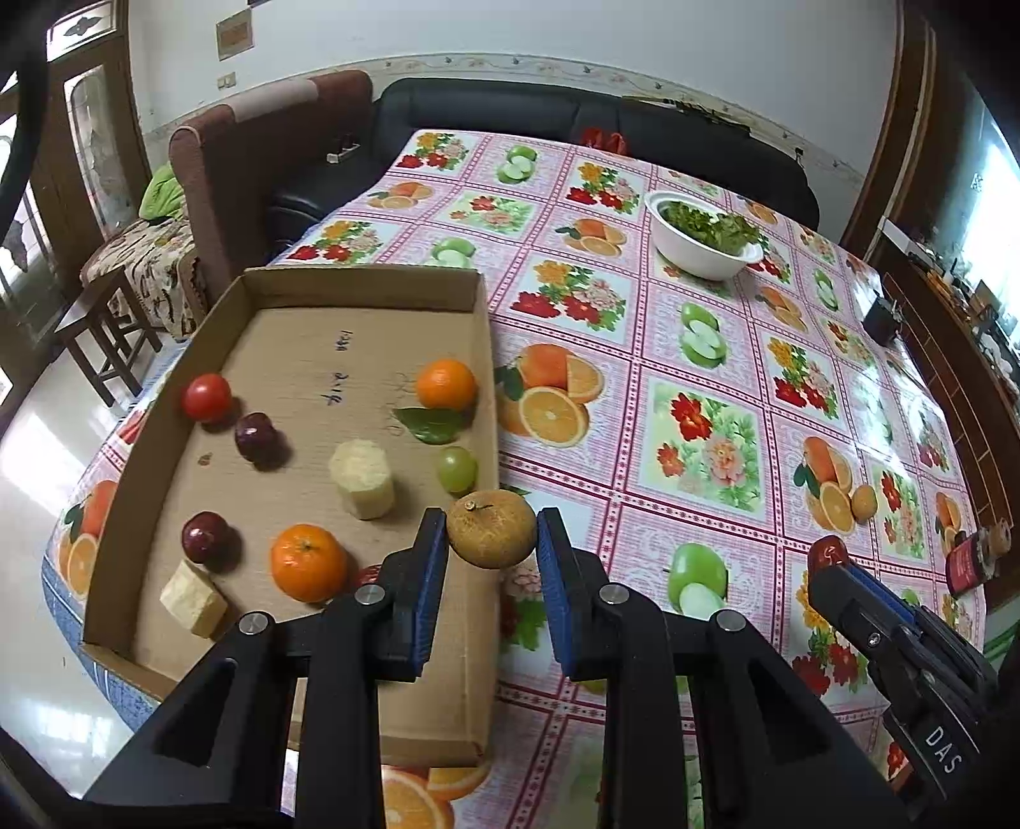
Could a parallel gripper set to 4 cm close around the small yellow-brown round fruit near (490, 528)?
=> yep
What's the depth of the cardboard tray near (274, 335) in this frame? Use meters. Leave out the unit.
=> 0.272
